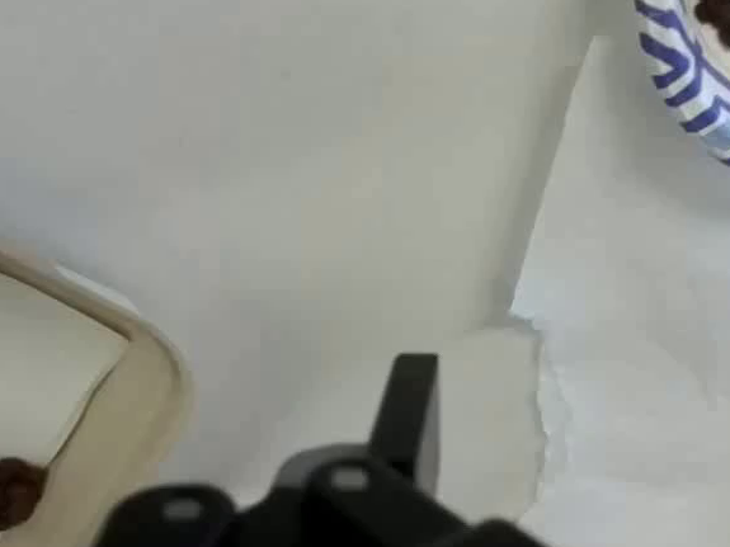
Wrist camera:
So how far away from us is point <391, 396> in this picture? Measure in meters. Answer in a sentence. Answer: The z-distance from the camera to point <391, 396> is 0.139 m.
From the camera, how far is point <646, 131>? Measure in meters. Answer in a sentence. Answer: The camera is separated from point <646, 131> by 0.319 m.
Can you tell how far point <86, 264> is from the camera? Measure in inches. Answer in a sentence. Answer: Point <86, 264> sits 13.1 in from the camera.
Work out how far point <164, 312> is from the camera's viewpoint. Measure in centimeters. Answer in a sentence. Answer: The range from the camera to point <164, 312> is 34.2 cm.
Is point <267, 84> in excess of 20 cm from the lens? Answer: Yes
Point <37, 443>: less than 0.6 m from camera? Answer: Yes
